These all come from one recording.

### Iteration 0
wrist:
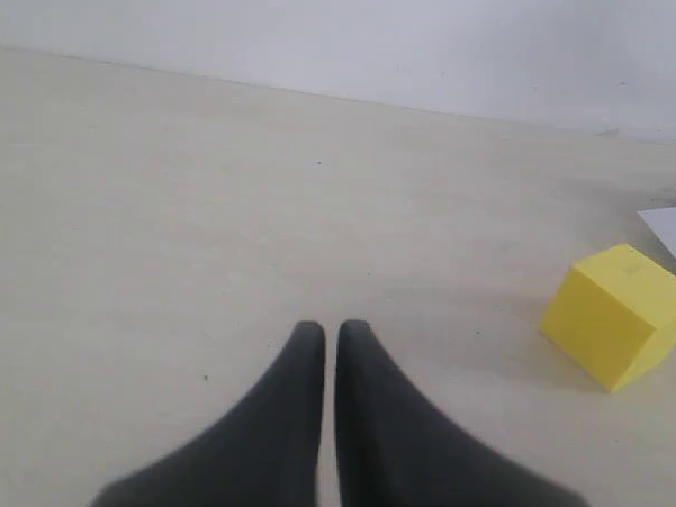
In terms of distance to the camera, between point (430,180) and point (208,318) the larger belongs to point (430,180).
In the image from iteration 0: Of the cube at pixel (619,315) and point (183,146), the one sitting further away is point (183,146).
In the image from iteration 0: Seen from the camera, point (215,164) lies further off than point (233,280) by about 119mm.

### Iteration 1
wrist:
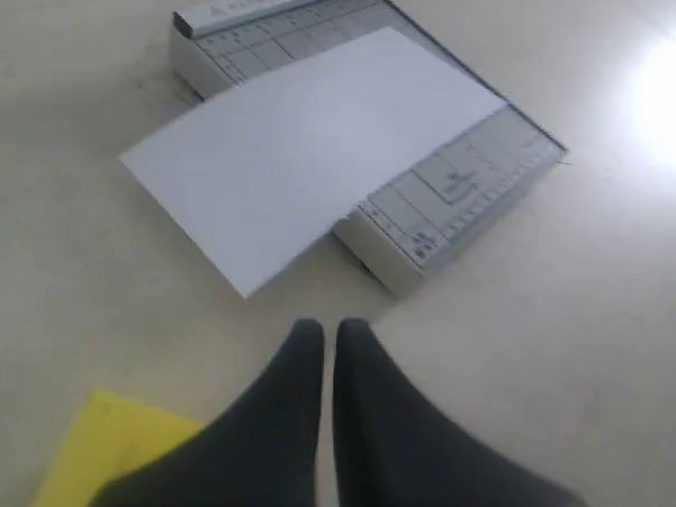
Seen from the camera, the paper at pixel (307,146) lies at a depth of 330mm.

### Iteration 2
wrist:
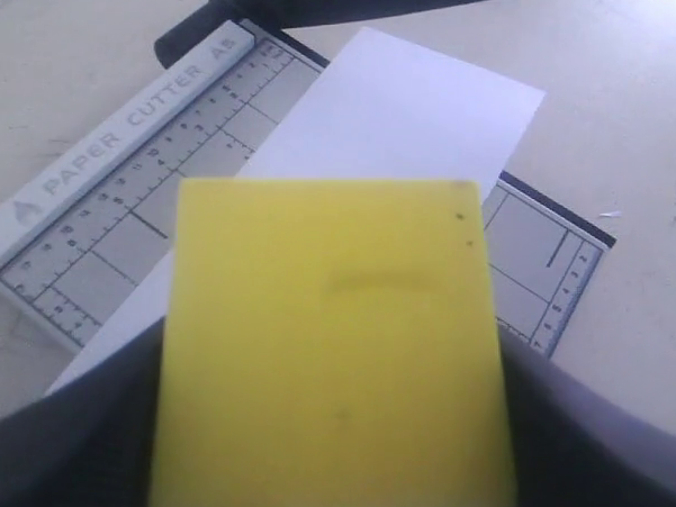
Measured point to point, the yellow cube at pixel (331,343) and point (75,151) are 197mm apart.
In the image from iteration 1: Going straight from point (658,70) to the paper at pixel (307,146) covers 453mm.
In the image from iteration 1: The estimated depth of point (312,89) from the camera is 361mm.
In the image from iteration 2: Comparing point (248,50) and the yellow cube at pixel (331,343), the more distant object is point (248,50).
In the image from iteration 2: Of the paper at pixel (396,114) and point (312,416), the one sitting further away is the paper at pixel (396,114).
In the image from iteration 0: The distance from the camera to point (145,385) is 311mm.
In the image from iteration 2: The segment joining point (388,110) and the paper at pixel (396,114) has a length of 4mm.
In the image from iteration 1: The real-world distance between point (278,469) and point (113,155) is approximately 312mm.
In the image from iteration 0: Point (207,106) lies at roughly 602mm from the camera.
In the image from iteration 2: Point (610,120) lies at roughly 340mm from the camera.
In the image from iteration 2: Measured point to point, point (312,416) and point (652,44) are 389mm apart.
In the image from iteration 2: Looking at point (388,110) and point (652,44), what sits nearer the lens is point (388,110).
